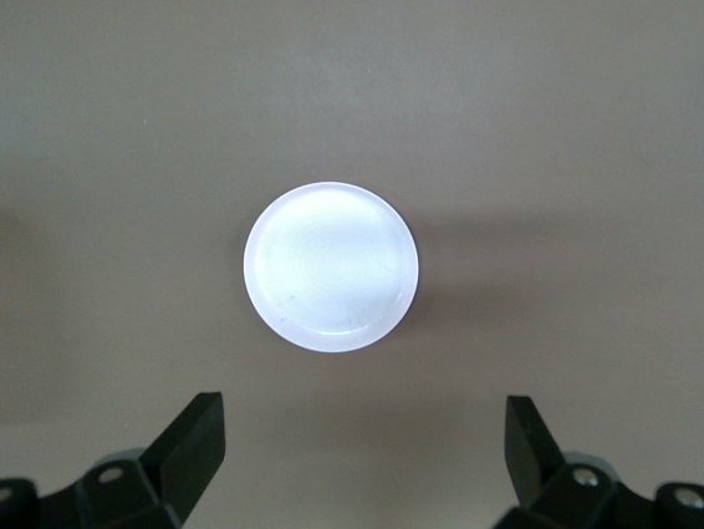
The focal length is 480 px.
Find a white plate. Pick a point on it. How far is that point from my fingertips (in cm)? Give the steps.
Where the fingertips would meet: at (369, 407), depth ≈ 16.4 cm
White plate: at (332, 269), depth ≈ 52.6 cm
Ahead = object depth - fingertip depth = 52.6 - 16.4 = 36.2 cm
Right of the fingertips ≈ -6.4 cm
Down from the fingertips ≈ -1.9 cm
Distance = √(ahead² + right² + down²) = √(36.2² + (-6.4)² + (-1.9)²) = 36.8 cm
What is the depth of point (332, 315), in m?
0.53
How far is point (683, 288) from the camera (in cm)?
53.6
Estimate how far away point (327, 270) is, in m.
0.53
